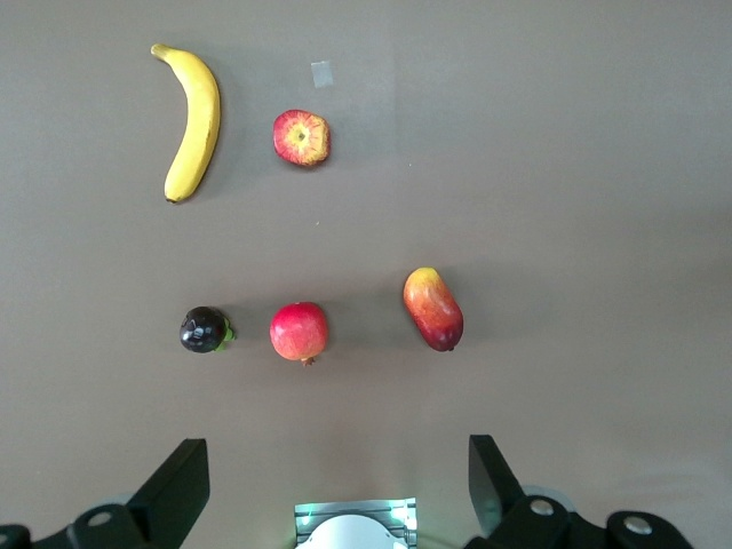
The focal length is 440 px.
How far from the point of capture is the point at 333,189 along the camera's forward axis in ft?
1.955

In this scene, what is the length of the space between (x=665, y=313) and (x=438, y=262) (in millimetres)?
348

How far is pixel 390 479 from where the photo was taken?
703mm

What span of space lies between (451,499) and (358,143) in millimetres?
570

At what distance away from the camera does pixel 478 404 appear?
2.215 ft

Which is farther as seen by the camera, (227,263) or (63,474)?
(63,474)

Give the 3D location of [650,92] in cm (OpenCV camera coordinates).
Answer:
(36.9, -24.6, 57.7)

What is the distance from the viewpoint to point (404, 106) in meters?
0.574

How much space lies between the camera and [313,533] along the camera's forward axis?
71.5 centimetres

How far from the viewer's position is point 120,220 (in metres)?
0.598

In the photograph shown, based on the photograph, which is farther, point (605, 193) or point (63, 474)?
point (63, 474)

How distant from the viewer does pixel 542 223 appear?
2.011 feet

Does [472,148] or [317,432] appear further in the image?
[317,432]

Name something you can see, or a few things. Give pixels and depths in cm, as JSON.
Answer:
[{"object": "apple", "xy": [303, 136], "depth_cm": 52.7}, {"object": "banana", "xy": [196, 120], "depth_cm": 54.4}]

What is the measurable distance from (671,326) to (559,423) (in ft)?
0.723

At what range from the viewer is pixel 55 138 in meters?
0.571

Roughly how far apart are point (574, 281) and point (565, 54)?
0.304 m

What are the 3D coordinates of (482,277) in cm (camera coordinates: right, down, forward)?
(15.9, -0.3, 62.8)
